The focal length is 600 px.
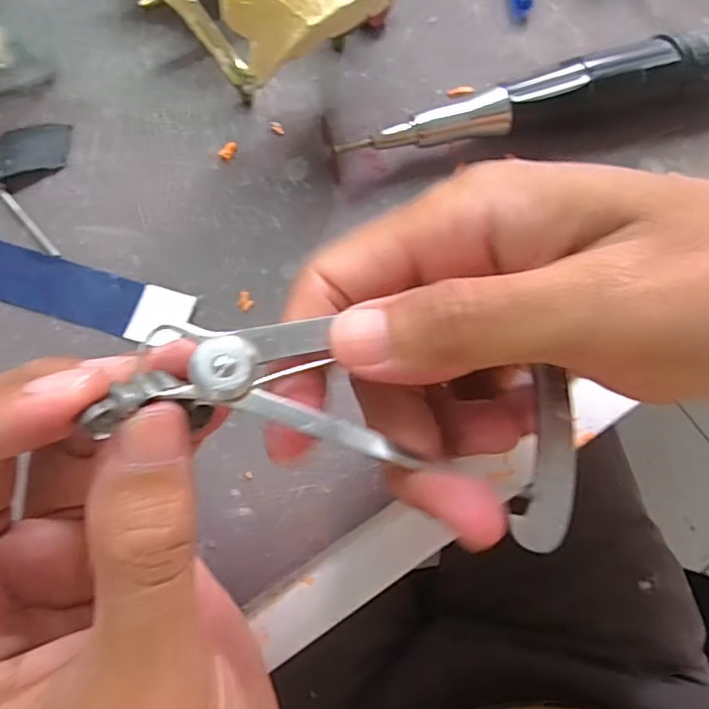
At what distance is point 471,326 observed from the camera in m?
0.117

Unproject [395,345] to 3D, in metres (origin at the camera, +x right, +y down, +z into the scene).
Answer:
(0.009, -0.002, 0.124)

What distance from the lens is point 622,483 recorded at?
48.0cm

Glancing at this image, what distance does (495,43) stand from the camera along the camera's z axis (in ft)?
0.827

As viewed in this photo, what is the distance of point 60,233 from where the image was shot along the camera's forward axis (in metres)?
0.220

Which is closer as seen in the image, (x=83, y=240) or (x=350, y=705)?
(x=83, y=240)

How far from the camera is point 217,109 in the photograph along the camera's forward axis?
23.8 centimetres

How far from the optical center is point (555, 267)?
11.7 centimetres

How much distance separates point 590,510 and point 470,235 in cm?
39.5

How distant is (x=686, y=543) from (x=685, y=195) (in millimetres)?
991

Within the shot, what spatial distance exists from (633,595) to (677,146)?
33.6cm

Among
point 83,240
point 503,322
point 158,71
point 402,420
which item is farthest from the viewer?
point 158,71

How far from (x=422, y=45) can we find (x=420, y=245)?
6.35 inches

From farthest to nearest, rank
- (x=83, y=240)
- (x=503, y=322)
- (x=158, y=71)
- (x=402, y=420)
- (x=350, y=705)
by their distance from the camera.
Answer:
(x=350, y=705), (x=158, y=71), (x=83, y=240), (x=402, y=420), (x=503, y=322)

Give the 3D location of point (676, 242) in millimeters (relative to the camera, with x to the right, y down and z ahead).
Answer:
(62, -22, 113)

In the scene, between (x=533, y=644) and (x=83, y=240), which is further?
(x=533, y=644)

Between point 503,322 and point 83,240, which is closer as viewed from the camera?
point 503,322

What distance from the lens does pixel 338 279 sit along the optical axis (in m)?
0.139

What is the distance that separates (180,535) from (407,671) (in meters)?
0.373

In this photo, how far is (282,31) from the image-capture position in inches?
7.02

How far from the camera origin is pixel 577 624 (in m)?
0.445

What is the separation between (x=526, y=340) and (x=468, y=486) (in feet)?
0.115

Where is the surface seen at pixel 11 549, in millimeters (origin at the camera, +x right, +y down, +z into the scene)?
(-80, 45, 145)
